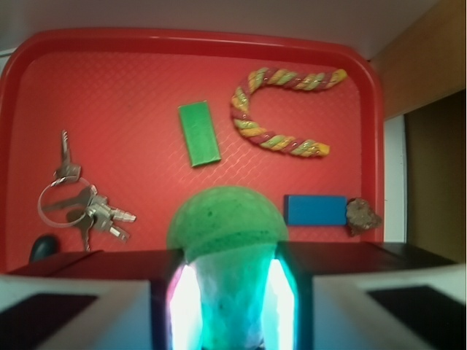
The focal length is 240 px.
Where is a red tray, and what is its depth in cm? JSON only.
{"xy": [111, 87], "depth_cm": 25.3}
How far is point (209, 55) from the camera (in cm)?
26.2
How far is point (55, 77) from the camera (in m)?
0.249
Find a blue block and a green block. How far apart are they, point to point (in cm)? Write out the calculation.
Blue block: at (303, 211), depth: about 24.2 cm
Green block: at (195, 116), depth: about 24.6 cm
Gap in the image plane: about 14.7 cm
Depth gap = 24.6 - 24.2 = 0.4 cm
Total distance = sqrt(gap in the image plane^2 + depth gap^2) = sqrt(14.7^2 + 0.4^2) = 14.7 cm
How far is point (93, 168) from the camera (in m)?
0.246
